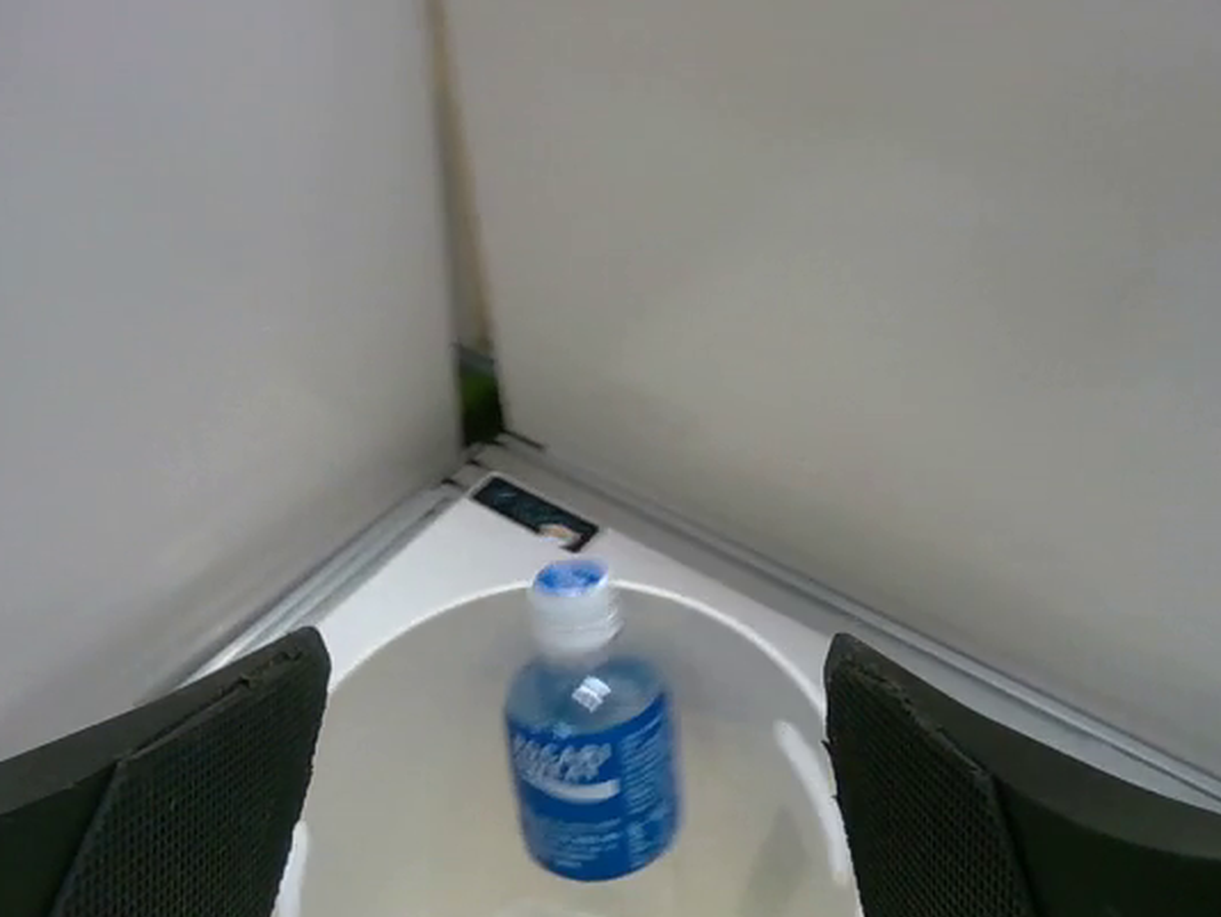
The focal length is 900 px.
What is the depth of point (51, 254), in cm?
44.6
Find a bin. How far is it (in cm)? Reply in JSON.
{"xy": [392, 680], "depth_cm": 32.8}
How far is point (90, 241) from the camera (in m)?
0.459
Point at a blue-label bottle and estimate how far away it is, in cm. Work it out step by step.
Position in the image: (588, 760)
Edges: (569, 560), (609, 880)
Span in the image = √((609 − 569)² + (880 − 560)²) = 322 px
Physical span ≈ 12.5 cm
Depth = focal length × physical span / span in the image = 900 × 12.5 / 322 = 34.9 cm
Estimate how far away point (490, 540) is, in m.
0.691
